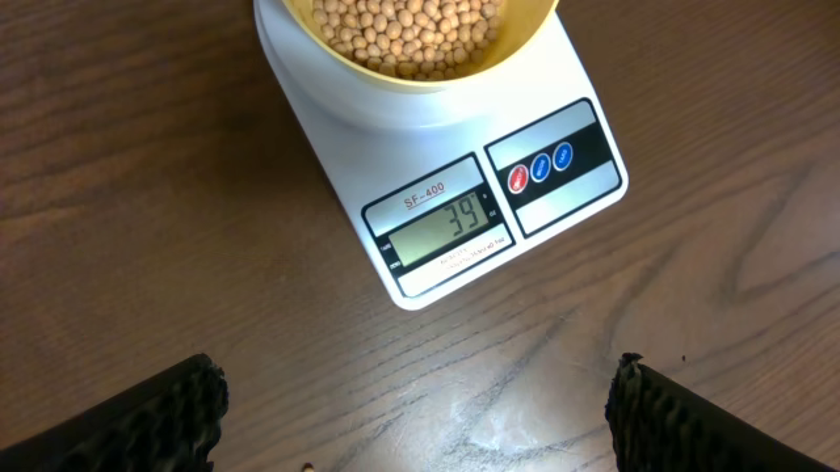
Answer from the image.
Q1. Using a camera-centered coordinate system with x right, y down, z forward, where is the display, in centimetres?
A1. (1.9, -1.0, 22.7)

